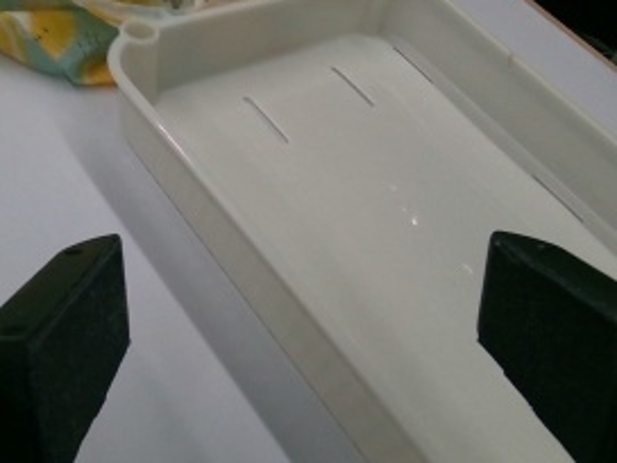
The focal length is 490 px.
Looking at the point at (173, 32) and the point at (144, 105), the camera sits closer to the point at (144, 105).
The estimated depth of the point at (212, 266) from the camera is 19 cm.
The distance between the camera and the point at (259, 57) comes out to 27 cm.
